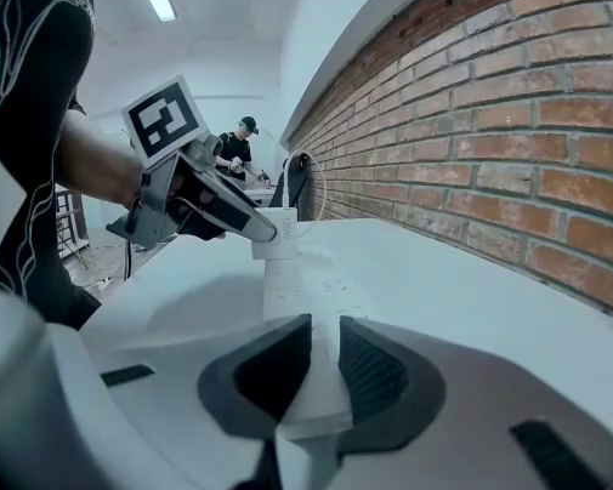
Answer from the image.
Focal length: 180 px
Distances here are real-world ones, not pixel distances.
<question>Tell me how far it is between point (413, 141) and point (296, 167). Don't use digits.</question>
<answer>One hundred twelve centimetres</answer>
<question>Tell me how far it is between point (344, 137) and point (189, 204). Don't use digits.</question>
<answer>Eighty-five centimetres</answer>
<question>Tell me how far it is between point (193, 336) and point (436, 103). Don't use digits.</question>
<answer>Sixty-one centimetres</answer>
